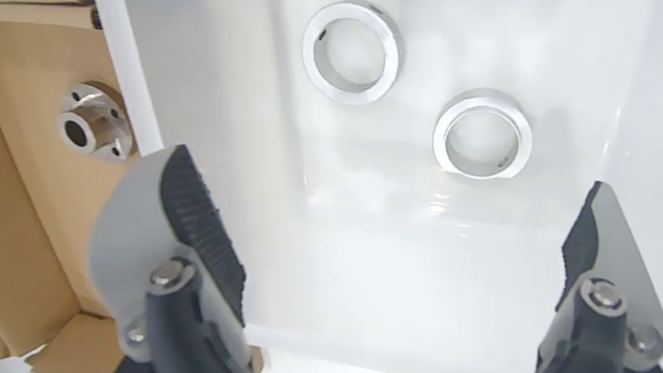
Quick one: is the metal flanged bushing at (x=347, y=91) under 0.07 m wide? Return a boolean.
true
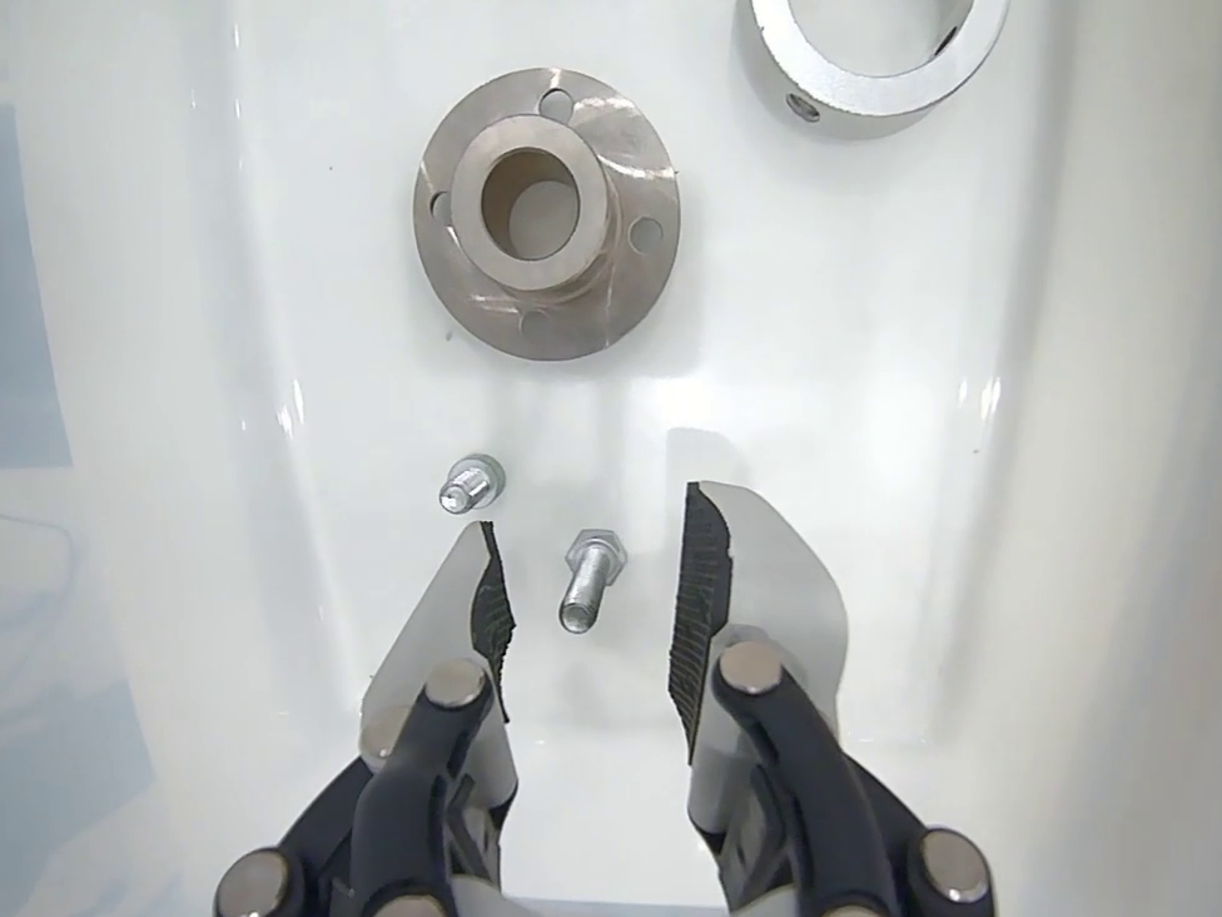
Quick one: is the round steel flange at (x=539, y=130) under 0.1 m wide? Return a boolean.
true
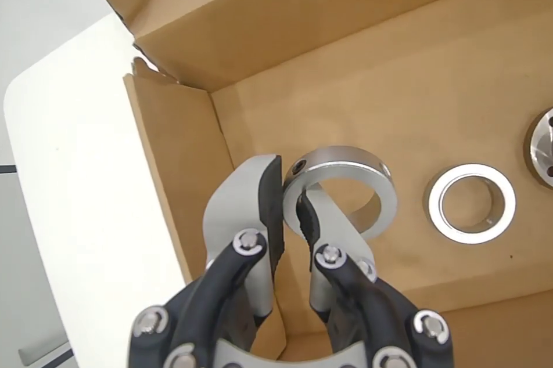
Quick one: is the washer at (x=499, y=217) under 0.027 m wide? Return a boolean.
false
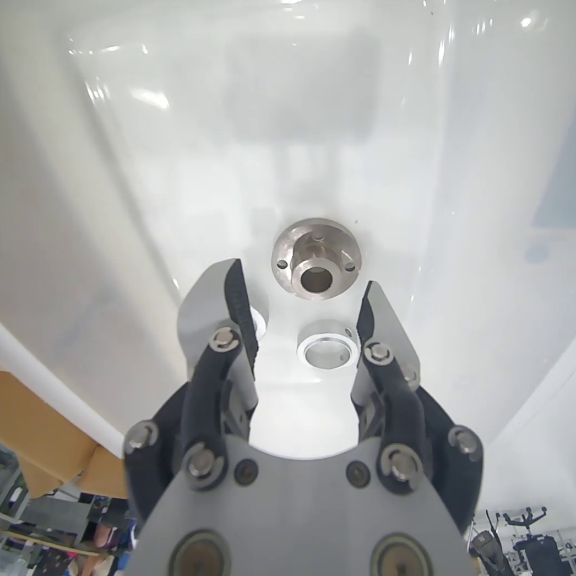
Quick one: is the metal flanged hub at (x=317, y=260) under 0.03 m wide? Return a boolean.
false
